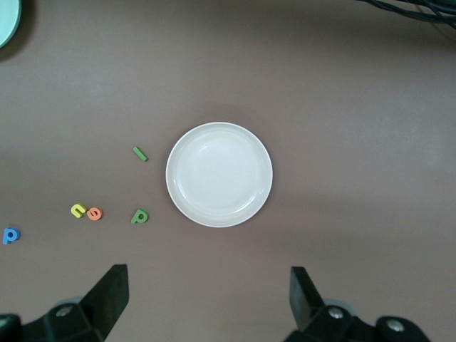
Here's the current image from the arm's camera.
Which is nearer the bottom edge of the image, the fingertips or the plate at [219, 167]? The fingertips.
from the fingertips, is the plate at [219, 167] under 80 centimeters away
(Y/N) Y.
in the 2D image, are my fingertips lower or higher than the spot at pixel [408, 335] Higher.
